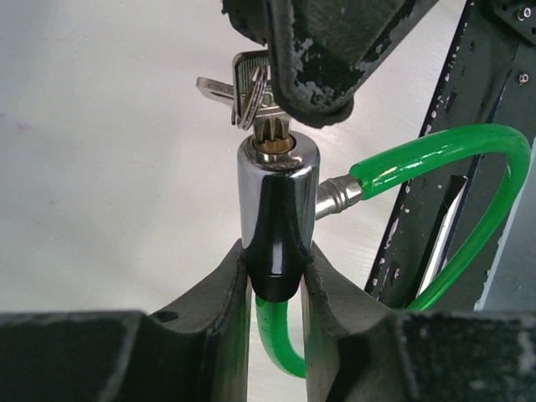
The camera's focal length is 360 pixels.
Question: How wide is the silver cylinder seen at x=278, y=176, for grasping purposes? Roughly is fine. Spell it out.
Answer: Two centimetres

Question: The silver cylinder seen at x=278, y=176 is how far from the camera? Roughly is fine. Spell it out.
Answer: Nine centimetres

